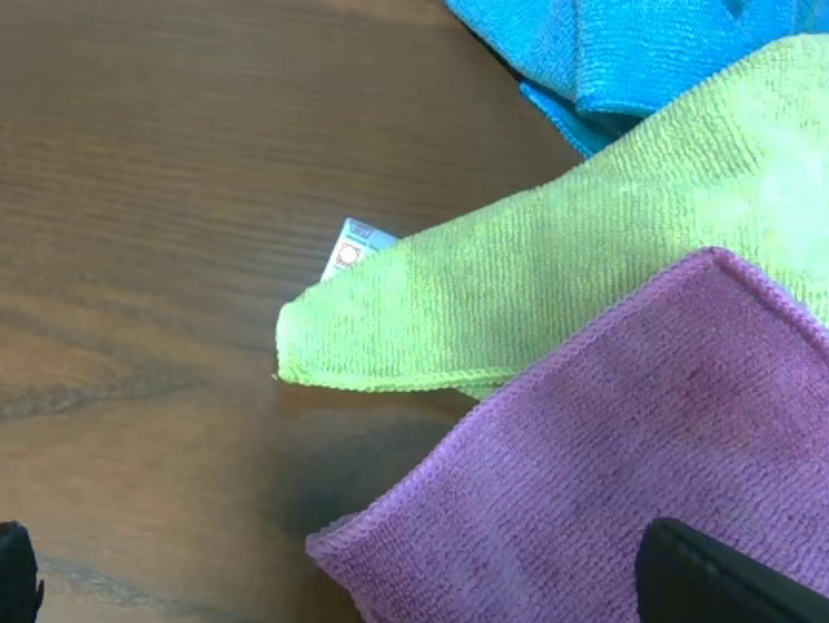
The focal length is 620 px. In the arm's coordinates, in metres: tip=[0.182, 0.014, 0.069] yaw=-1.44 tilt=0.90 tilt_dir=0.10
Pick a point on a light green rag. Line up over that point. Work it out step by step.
Light green rag: at (780, 169)
Spot straight below the gripper: (312, 608)
Offset right in the picture: about 0.125 m
Offset up in the picture: about 0.109 m
Picture right, in the arm's axes = (cos(yaw), sin(yaw)) = (cos(-1.44), sin(-1.44)) = (0.130, -0.991)
Picture up, in the arm's axes = (-sin(yaw), cos(yaw)) = (0.991, 0.130)
Move = offset right * picture right + offset up * picture up = 0.125 * (0.130, -0.991) + 0.109 * (0.991, 0.130) = (0.124, -0.110) m
Goal = tip + move = (0.182, 0.014) + (0.124, -0.110) = (0.306, -0.096) m
Length of the move = sqrt(0.124^2 + (-0.110)^2) = 0.166 m
Lined up to begin with (within 0.02 m)? 0.166 >= 0.02, so no
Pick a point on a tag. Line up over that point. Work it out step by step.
Tag: at (363, 239)
Spot straight below the gripper: (312, 608)
Offset right in the picture: about 0.015 m
Offset up in the picture: about 0.120 m
Picture right, in the arm's axes = (cos(yaw), sin(yaw)) = (cos(-1.44), sin(-1.44)) = (0.130, -0.991)
Picture up, in the arm's axes = (-sin(yaw), cos(yaw)) = (0.991, 0.130)
Move = offset right * picture right + offset up * picture up = 0.015 * (0.130, -0.991) + 0.120 * (0.991, 0.130) = (0.121, 0.001) m
Goal = tip + move = (0.182, 0.014) + (0.121, 0.001) = (0.303, 0.015) m
Length of the move = sqrt(0.121^2 + 0.001^2) = 0.121 m
Lined up to begin with (within 0.02 m)? 0.121 >= 0.02, so no
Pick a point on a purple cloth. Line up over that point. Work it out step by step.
Purple cloth: at (700, 417)
Spot straight below the gripper: (312, 608)
Offset right in the picture: about 0.096 m
Offset up in the picture: about 0.043 m
Picture right, in the arm's axes = (cos(yaw), sin(yaw)) = (cos(-1.44), sin(-1.44)) = (0.130, -0.991)
Picture up, in the arm's axes = (-sin(yaw), cos(yaw)) = (0.991, 0.130)
Move = offset right * picture right + offset up * picture up = 0.096 * (0.130, -0.991) + 0.043 * (0.991, 0.130) = (0.055, -0.090) m
Goal = tip + move = (0.182, 0.014) + (0.055, -0.090) = (0.237, -0.076) m
Length of the move = sqrt(0.055^2 + (-0.090)^2) = 0.105 m
Lined up to begin with (within 0.02 m)? 0.105 >= 0.02, so no
